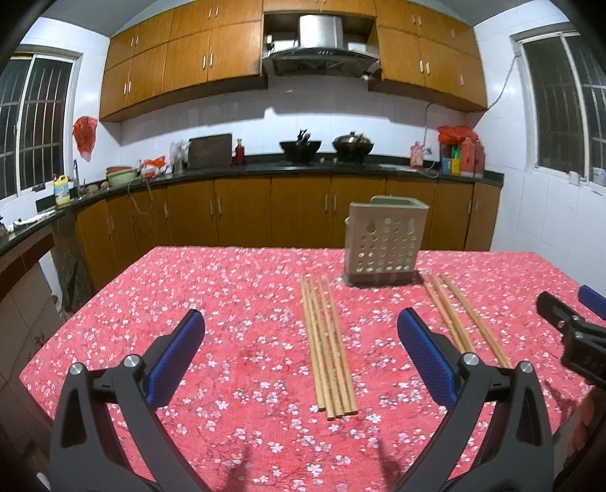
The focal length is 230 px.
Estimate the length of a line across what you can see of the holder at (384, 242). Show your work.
True size ≈ 15.8 cm
Opposite edges: (383, 285), (388, 195)
Size in pixels = sqrt((388 - 383)^2 + (285 - 195)^2) = 90 px
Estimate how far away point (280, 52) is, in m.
1.186
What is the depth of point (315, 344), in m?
0.260
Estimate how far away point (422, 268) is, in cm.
43.8
